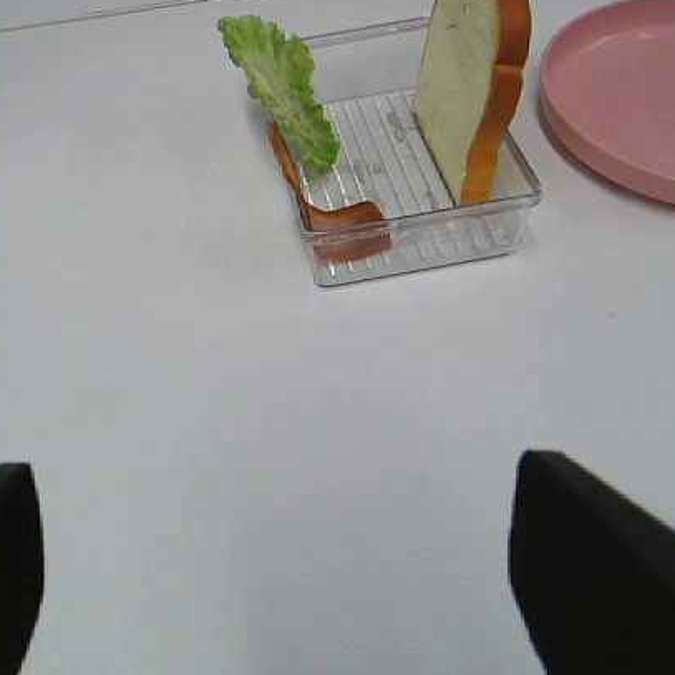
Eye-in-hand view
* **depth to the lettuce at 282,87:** 21.0 inches
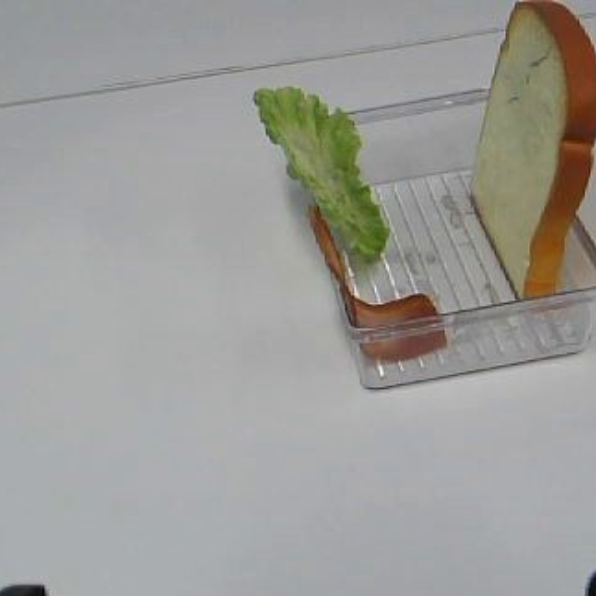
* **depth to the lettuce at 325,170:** 20.9 inches
